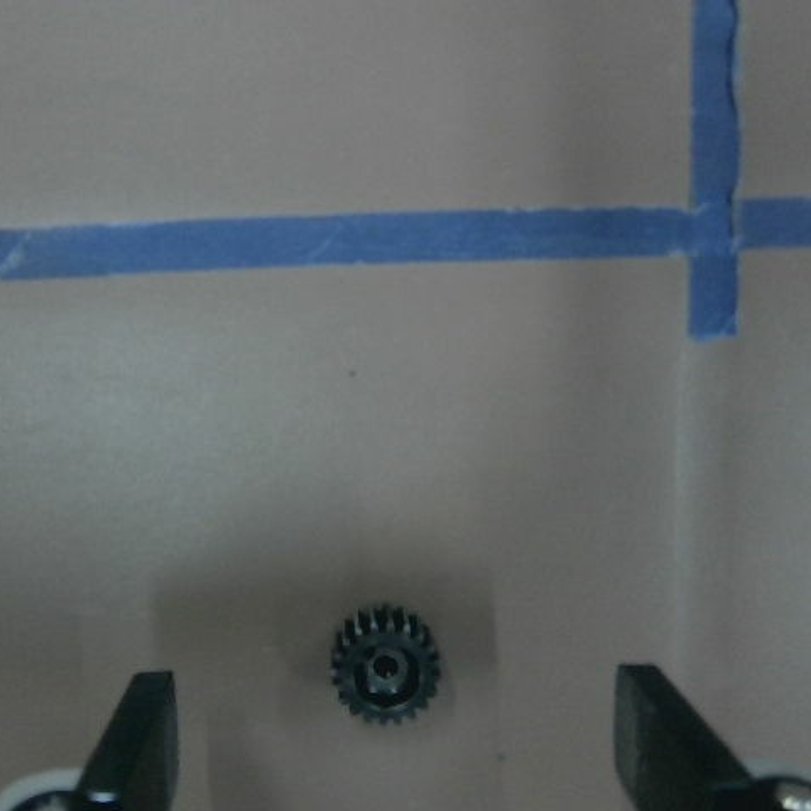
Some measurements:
* **the small black toothed bearing gear @ <384, 659> z-depth (inches):** 6.3
